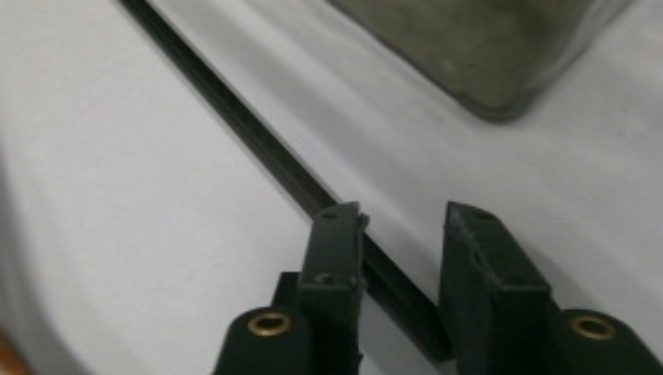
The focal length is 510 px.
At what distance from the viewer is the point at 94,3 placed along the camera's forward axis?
0.145 meters

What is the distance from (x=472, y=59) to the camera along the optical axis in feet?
0.362

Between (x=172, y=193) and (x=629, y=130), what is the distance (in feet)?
0.366

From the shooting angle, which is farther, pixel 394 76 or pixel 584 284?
pixel 394 76

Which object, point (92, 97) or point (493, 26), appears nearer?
point (493, 26)

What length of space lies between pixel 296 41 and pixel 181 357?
0.271ft

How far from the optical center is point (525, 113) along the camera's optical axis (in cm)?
12.6

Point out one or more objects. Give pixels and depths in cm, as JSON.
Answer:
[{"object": "black chopstick", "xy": [254, 137], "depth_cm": 12.8}]

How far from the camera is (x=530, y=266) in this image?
0.072 meters

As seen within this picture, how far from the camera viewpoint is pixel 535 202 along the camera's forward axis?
0.385 ft

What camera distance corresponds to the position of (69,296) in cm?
11.5

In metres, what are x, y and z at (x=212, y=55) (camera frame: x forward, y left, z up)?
(0.135, 0.031, 0.034)

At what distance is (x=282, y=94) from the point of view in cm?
13.0

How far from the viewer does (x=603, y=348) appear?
0.199 ft

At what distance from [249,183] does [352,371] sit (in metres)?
0.060

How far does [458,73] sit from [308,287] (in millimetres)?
70

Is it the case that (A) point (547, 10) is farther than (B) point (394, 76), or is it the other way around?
(B) point (394, 76)

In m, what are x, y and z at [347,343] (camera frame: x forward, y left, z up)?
(0.070, -0.002, -0.022)
